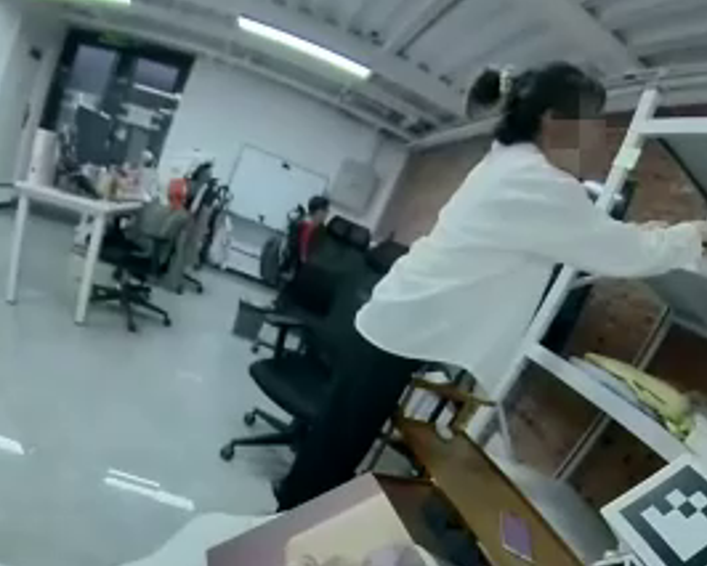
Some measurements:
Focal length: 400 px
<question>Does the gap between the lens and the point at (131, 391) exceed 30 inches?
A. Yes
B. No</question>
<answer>A</answer>
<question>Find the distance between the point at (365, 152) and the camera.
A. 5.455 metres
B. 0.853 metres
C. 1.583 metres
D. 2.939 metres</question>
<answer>A</answer>
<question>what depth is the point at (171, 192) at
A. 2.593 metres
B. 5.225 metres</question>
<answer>A</answer>
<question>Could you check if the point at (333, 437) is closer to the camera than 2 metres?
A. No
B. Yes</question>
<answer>B</answer>
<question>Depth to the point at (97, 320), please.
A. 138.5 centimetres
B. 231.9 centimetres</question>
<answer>B</answer>
